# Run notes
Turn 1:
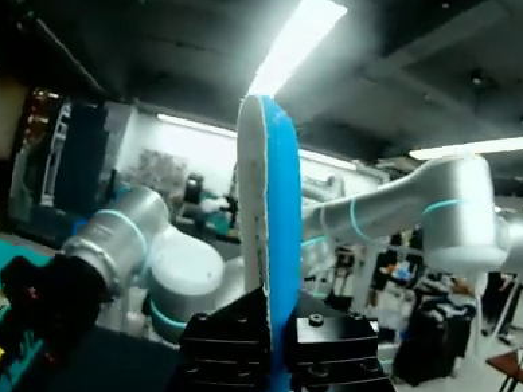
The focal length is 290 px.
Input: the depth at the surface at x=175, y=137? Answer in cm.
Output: 473 cm or so.
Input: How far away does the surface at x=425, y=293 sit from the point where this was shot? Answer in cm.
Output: I'd say 182 cm.
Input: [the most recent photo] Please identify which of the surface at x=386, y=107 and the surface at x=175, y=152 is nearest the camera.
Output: The surface at x=386, y=107 is closest.
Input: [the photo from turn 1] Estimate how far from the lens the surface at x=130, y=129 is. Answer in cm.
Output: The depth is 461 cm.
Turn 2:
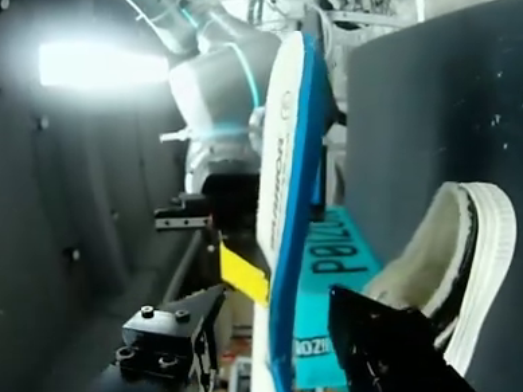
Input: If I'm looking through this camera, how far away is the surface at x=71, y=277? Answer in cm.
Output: It's 246 cm away.
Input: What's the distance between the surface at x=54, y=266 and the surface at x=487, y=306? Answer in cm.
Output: Just about 309 cm.
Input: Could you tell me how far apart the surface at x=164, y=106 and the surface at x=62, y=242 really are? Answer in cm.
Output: Straight line: 280 cm.
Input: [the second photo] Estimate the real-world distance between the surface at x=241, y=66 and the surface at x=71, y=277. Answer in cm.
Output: Approximately 311 cm.
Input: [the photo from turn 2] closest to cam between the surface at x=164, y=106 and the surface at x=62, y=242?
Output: The nearer one is the surface at x=62, y=242.
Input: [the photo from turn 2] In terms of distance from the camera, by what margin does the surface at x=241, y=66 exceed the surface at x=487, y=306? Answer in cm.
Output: Close to 15 cm.
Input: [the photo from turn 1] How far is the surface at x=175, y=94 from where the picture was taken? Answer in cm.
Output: Close to 466 cm.
